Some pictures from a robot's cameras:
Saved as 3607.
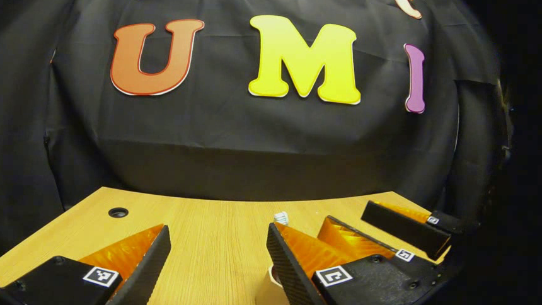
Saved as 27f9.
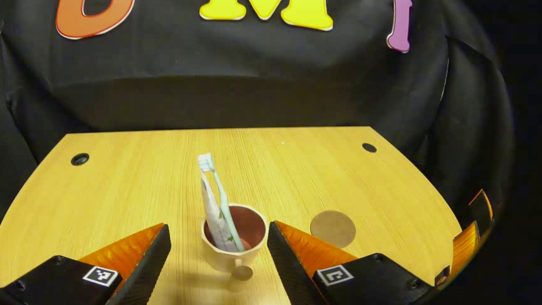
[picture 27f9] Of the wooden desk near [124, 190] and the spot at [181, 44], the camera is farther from the spot at [181, 44].
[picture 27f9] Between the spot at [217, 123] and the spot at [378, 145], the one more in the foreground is the spot at [217, 123].
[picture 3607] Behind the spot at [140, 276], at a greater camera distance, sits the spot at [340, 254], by 0.035 metres.
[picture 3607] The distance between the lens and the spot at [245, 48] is 0.475 metres.
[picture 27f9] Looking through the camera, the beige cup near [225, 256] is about 0.175 metres away.
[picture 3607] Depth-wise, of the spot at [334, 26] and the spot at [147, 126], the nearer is the spot at [147, 126].
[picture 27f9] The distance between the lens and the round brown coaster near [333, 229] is 0.318 metres.
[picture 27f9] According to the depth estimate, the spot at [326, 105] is 0.568 metres from the camera.
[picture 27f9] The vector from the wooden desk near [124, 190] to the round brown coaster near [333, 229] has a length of 0.383 metres.
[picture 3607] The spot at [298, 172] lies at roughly 0.547 metres from the camera.
